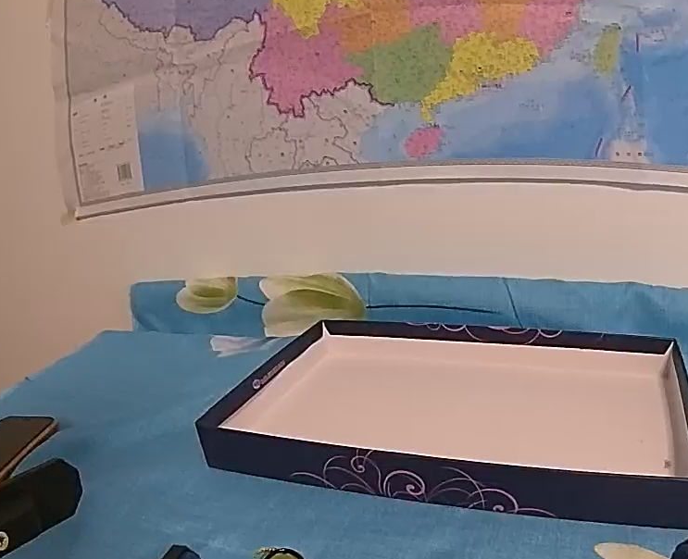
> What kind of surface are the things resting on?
They are resting on a surface covered with a blue cloth that has a floral pattern.
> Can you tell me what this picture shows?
An open, empty shallow box with dark sides and swirly decoration sits on a blue floral cloth, with a colorful map on the wall behind it and a few dark objects along the lower edge.
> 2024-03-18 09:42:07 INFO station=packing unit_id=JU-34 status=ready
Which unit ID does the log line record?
The log line records the unit ID JU-34.
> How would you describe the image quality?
Somewhat soft and grainy, with warm indoor light.
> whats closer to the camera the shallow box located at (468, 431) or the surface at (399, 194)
shallow box located at (468, 431)
